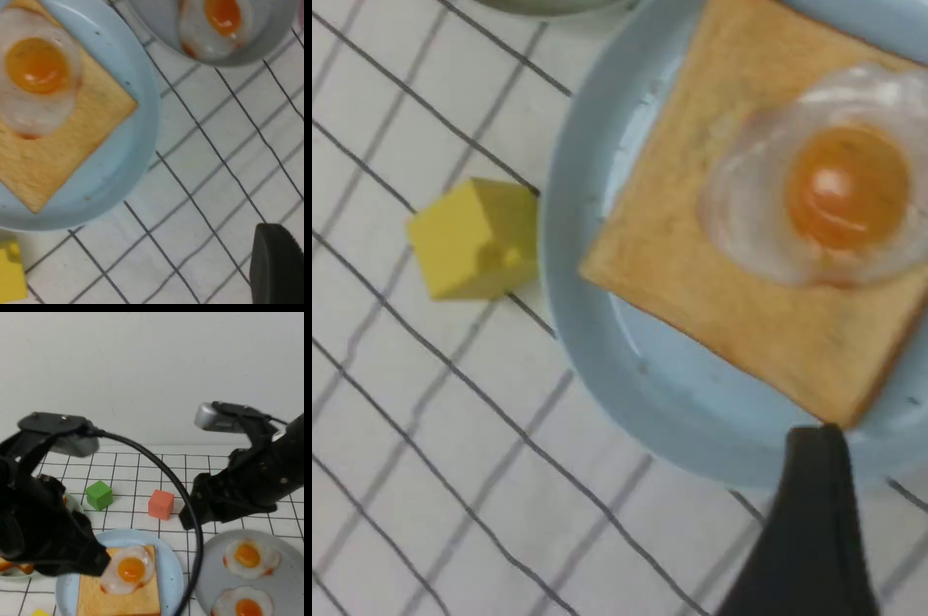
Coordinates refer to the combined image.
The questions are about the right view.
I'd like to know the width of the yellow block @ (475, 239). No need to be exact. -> 0.05 m
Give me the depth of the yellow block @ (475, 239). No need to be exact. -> 0.34 m
